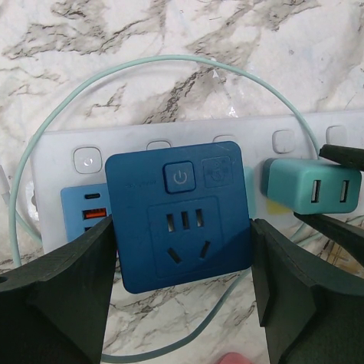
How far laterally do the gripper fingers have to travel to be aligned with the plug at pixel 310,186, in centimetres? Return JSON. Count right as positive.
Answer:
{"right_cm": 6.3}
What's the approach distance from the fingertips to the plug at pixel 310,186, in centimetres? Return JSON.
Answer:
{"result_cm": 1.9}
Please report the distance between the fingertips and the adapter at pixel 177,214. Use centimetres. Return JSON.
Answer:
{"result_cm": 2.4}
